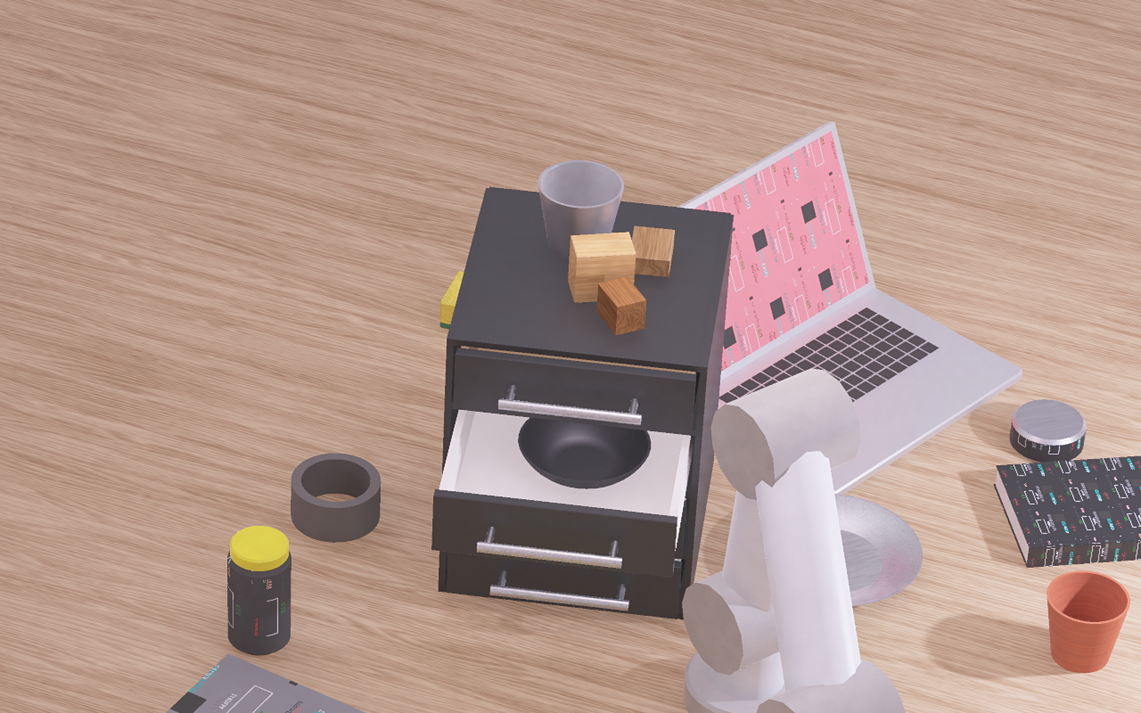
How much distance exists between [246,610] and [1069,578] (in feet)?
2.872

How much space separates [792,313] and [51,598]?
0.970m

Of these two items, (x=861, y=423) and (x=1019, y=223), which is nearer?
(x=861, y=423)

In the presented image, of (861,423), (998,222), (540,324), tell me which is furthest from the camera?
(998,222)

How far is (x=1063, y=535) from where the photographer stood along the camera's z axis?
4640 mm

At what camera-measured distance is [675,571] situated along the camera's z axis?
4484 mm

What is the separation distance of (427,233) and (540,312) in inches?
28.57

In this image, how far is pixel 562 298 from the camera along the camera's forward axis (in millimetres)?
4427

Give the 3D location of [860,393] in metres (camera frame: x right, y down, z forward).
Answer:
(0.334, 0.043, 4.861)

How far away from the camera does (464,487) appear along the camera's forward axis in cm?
442.0

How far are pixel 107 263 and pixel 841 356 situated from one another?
880 millimetres

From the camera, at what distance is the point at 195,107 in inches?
209.11

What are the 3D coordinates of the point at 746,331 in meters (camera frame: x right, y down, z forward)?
(0.204, -0.028, 4.893)

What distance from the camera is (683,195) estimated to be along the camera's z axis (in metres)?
5.199

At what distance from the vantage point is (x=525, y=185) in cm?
520.1

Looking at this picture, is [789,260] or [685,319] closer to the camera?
[685,319]

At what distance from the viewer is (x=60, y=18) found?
215.30 inches
